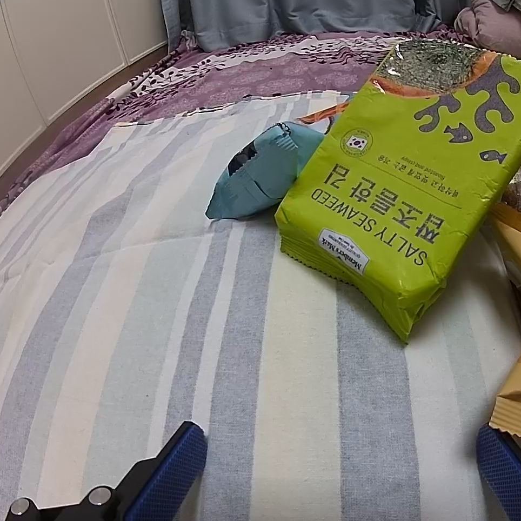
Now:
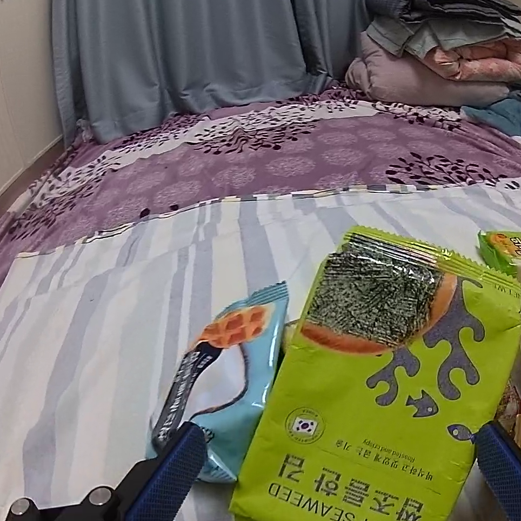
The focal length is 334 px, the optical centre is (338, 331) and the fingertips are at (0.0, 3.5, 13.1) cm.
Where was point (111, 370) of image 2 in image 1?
[196, 164]
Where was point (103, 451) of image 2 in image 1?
[169, 211]
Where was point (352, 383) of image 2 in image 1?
[402, 115]
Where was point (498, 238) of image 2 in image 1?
out of view
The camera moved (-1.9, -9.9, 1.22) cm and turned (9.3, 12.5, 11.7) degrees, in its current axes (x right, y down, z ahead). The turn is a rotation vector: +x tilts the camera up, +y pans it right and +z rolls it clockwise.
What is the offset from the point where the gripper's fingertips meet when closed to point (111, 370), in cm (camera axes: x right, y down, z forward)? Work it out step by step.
Same point in image 1: (196, 164)
Lens distortion: too large to triangulate
Estimated depth ≈ 20.2 cm
Right of the camera ≈ -16.6 cm
Down from the camera ≈ 2.9 cm
From the fingertips = (right, down, depth) - fingertips = (-16.6, 2.9, 20.2) - (0.0, 3.5, 13.1) = (-16.6, -0.6, 7.1) cm
Would the fingertips close on that exact spot? no
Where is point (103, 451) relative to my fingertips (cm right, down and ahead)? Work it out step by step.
Same point in image 1: (169, 211)
Lens distortion: too large to triangulate
Estimated depth ≈ 15.7 cm
Right of the camera ≈ -14.4 cm
Down from the camera ≈ 7.4 cm
From the fingertips = (right, down, depth) - fingertips = (-14.4, 7.4, 15.7) - (0.0, 3.5, 13.1) = (-14.4, 3.9, 2.6) cm
Would the fingertips close on that exact spot? no
